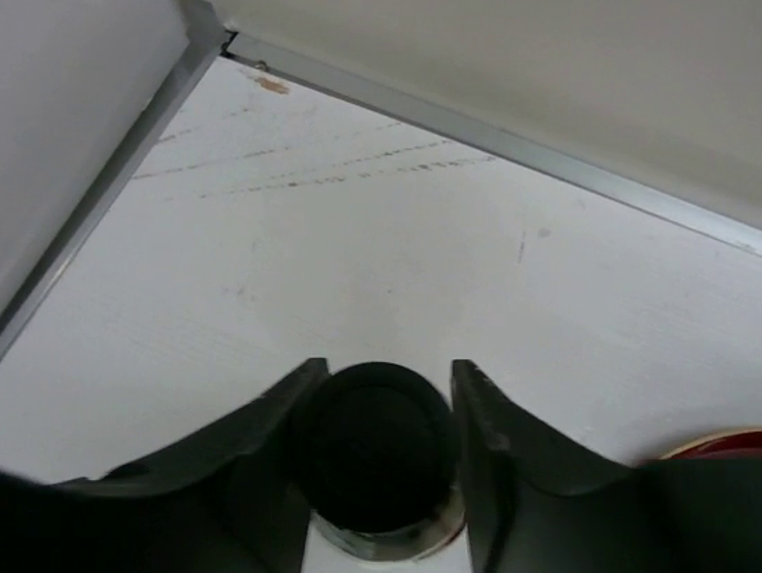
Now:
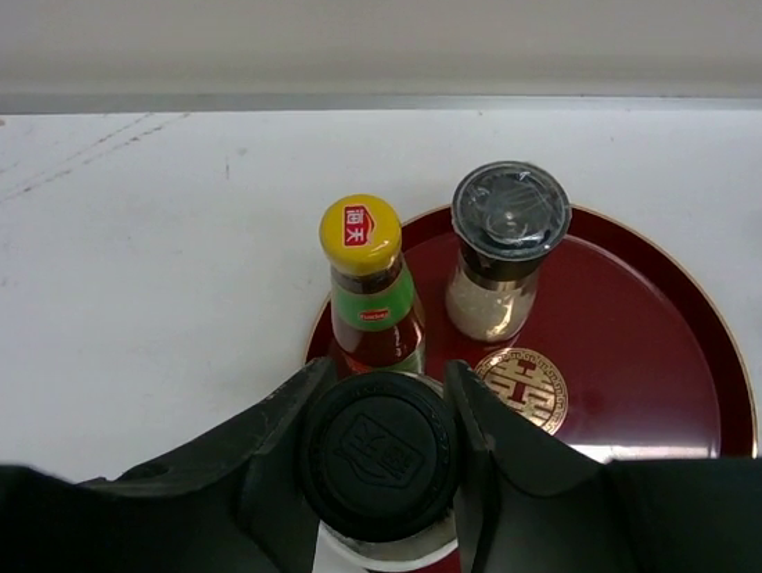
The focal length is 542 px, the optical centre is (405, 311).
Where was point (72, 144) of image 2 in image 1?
[354, 147]
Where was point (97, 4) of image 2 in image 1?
[461, 11]
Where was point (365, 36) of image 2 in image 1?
[756, 157]
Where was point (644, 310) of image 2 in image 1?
out of view
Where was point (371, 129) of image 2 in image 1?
[705, 265]
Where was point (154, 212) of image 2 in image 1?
[424, 271]
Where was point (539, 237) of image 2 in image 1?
out of view
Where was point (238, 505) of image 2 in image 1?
on the gripper
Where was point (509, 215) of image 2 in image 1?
out of view
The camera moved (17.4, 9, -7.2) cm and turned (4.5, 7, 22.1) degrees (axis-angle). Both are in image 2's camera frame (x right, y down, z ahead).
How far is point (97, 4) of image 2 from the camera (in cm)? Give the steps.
In image 1: (461, 11)
Lens distortion: small
Without the rotation = (461, 11) rotated by (-4.5, -7, -22.1) degrees = (290, 75)
Parallax in x = 290 - 97 = 193 px
Pixels from centre = 290 - 405 = -115 px
Depth = (focal length * move right - pixels from centre * move ahead) / parallax = (542 * 17.4 - (-115) * (-7.2)) / 193 = (9430.8 - 828) / 193 = 8602.8 / 193 = 44.6 cm
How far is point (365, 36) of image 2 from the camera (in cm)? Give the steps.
In image 1: (756, 157)
Lens distortion: small
Without the rotation = (756, 157) rotated by (-4.5, -7, -22.1) degrees = (596, 111)
Parallax in x = 596 - 365 = 231 px
Pixels from centre = 596 - 405 = 191 px
Depth = (focal length * move right - pixels from centre * move ahead) / parallax = (542 * 17.4 - 191 * (-7.2)) / 231 = (9430.8 - (-1375.2)) / 231 = 10806 / 231 = 46.8 cm
